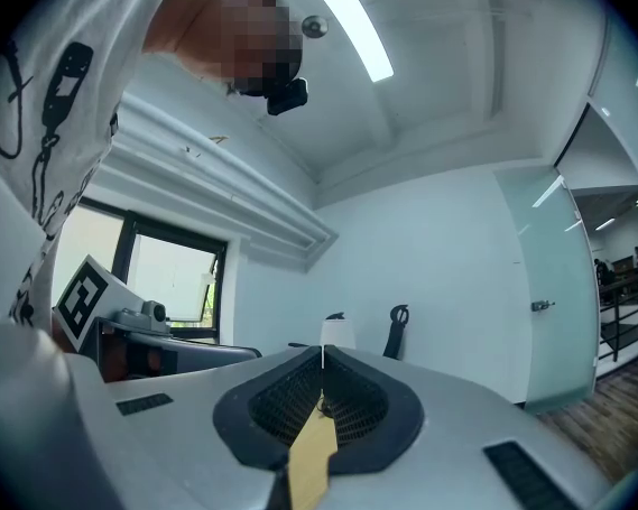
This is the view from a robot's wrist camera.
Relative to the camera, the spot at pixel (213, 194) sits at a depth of 122cm.
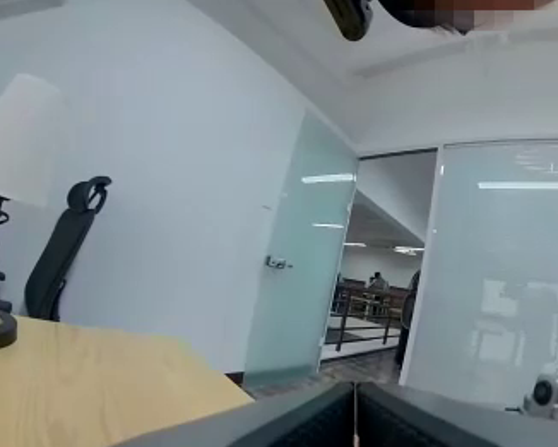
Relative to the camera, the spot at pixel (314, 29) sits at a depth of 208cm.
